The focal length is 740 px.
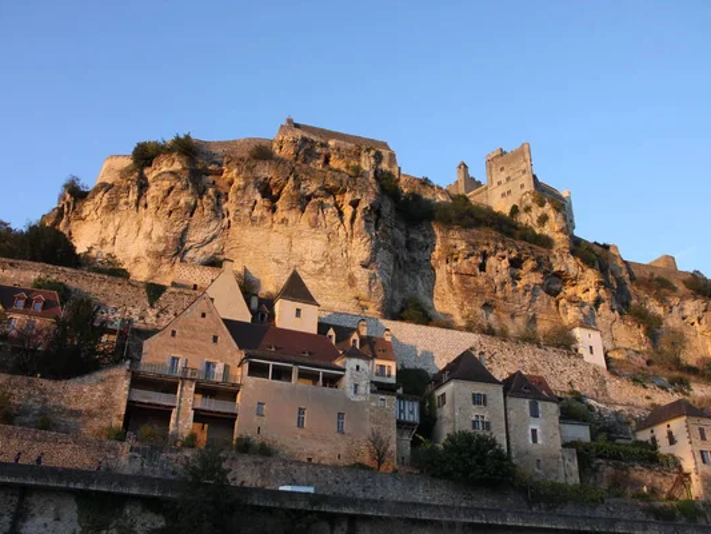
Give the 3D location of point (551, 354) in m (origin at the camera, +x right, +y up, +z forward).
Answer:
(13.18, -5.87, 50.08)

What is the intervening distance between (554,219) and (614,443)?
28.9 meters

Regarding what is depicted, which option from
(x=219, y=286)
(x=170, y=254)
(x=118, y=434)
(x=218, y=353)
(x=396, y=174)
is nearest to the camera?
(x=118, y=434)

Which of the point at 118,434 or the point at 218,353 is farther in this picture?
the point at 218,353

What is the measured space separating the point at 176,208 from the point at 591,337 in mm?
30689

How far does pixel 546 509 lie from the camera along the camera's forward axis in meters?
31.7

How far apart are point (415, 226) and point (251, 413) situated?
30.3m

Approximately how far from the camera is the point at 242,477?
90.5ft

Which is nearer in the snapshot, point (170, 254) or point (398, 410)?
point (398, 410)

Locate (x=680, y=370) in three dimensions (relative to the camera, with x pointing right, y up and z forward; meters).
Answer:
(25.26, -8.02, 57.89)

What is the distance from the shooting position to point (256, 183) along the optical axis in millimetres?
52226

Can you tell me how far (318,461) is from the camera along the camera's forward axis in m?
32.5

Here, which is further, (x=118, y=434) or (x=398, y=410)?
(x=398, y=410)

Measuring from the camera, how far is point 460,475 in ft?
102

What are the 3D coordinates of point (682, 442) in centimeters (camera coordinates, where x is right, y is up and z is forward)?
(1745, -936, 3983)

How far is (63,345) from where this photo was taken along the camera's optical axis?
3268 cm

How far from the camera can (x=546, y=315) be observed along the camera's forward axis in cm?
5790

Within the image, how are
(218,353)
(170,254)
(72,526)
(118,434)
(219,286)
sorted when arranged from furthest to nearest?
(170,254)
(219,286)
(218,353)
(118,434)
(72,526)

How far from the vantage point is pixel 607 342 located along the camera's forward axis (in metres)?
58.2

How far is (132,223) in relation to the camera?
5041 cm

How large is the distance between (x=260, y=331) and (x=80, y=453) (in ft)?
43.4

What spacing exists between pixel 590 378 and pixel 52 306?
34008 mm

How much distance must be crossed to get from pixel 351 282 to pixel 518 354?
11976 mm
